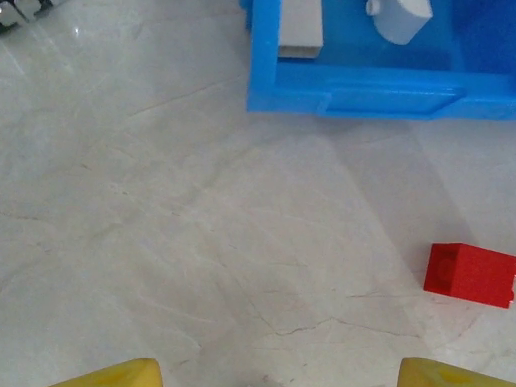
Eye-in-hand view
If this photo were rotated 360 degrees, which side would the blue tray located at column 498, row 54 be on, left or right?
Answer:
Right
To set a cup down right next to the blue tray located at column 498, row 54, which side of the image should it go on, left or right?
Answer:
Right
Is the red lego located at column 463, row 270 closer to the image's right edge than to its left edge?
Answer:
Yes
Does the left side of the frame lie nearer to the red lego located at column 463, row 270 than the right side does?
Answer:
No
